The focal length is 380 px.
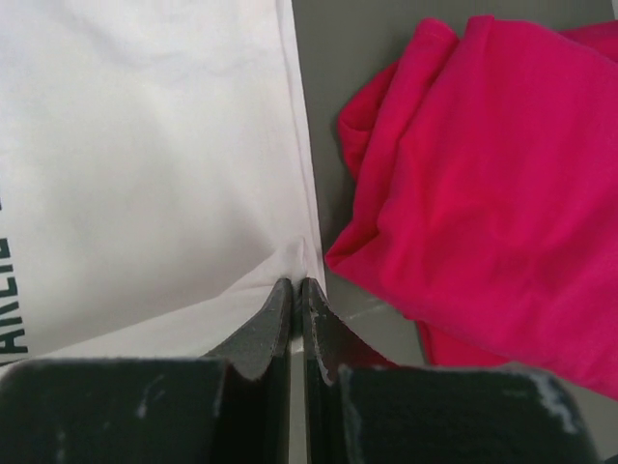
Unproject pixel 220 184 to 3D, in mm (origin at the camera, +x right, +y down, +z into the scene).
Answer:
(-56, -32, 239)

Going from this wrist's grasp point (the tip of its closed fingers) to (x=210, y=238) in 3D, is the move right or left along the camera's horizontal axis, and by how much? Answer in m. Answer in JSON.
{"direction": "left", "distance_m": 0.058}

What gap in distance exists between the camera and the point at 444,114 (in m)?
0.21

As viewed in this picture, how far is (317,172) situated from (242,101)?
6.6cm

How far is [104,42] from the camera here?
8.85 inches

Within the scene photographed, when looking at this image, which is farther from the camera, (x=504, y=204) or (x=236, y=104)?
(x=236, y=104)

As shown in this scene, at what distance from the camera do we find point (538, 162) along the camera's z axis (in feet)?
0.73

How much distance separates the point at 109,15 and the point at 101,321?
18.5 cm

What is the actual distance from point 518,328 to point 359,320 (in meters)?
0.10

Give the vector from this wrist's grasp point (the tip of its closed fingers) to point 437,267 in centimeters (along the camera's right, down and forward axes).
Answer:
(7.5, -0.2, 5.9)

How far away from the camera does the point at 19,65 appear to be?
0.712ft

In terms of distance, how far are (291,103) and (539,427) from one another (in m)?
0.24

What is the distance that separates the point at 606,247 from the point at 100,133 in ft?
1.03

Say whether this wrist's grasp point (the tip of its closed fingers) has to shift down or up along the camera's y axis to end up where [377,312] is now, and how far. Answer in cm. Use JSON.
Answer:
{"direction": "down", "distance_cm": 3.3}

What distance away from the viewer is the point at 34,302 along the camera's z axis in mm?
223

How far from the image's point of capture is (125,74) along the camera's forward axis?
227 mm

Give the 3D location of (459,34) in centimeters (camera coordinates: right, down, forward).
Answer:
(10.7, -14.2, 26.6)

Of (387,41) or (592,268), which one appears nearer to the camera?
(592,268)

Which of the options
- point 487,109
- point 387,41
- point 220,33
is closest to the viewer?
point 487,109

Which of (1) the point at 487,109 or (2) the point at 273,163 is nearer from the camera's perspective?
(1) the point at 487,109

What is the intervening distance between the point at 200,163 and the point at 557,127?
0.713 ft

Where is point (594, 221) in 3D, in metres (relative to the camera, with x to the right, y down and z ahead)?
(0.176, -0.008, 0.230)

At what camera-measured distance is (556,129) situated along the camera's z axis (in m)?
0.22

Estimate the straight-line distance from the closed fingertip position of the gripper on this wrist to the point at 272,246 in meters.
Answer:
0.10

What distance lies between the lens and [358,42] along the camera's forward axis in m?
0.25

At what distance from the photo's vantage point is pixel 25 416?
0.03 meters

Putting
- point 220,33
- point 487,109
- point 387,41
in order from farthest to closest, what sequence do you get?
point 387,41 → point 220,33 → point 487,109
